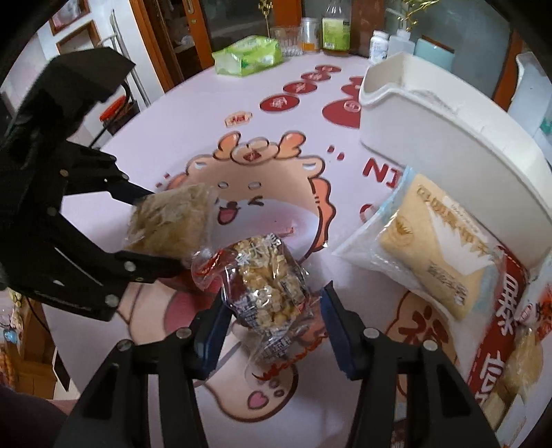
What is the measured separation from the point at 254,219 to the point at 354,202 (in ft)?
0.292

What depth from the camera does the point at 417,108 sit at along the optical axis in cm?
12.1

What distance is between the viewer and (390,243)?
12.7cm

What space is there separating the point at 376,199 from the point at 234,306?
15.1cm

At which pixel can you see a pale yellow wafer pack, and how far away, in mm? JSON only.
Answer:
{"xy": [434, 248], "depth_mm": 118}

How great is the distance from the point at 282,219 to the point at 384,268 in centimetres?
9.0

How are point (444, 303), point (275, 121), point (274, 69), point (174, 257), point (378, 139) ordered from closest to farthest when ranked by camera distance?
1. point (444, 303)
2. point (174, 257)
3. point (378, 139)
4. point (275, 121)
5. point (274, 69)

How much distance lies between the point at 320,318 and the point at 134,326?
0.156m

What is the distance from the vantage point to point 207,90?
0.321 metres

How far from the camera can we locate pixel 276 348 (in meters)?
0.106

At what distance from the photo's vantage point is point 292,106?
0.838ft

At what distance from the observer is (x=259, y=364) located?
126 mm

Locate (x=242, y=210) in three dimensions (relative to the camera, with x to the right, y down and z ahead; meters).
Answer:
(-0.030, -0.024, 0.182)

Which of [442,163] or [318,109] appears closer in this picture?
[442,163]

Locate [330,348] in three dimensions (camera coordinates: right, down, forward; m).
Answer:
(0.037, 0.076, 0.126)

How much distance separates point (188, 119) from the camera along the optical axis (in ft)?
0.891

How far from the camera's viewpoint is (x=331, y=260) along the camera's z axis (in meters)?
0.155

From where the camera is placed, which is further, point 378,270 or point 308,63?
point 308,63

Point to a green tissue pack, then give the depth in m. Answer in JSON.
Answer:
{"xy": [248, 57], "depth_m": 0.315}

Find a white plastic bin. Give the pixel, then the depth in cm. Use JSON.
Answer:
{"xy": [441, 138], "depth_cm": 12.6}

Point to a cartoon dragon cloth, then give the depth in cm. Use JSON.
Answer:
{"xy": [283, 113], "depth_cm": 24.7}
